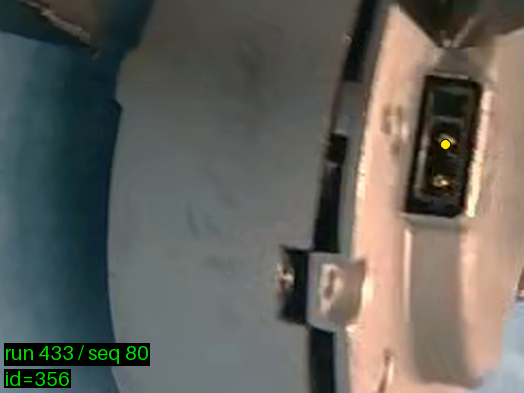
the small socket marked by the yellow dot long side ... 1.7 cm
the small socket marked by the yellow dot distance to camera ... 10.0 cm
